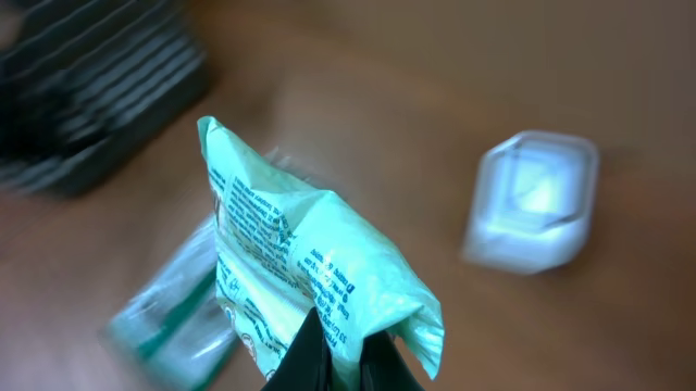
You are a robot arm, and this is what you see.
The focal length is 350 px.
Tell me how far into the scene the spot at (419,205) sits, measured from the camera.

Its depth is about 17.8 inches.

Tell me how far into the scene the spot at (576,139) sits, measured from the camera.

Its depth is about 19.0 inches.

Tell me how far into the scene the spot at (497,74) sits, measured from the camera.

Its depth is about 19.3 inches.

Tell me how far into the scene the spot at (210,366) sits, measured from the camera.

Its depth is about 14.9 inches.

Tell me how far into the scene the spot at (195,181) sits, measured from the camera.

Its depth is about 20.4 inches.

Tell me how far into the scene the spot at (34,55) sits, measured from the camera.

Its depth is about 16.3 inches.

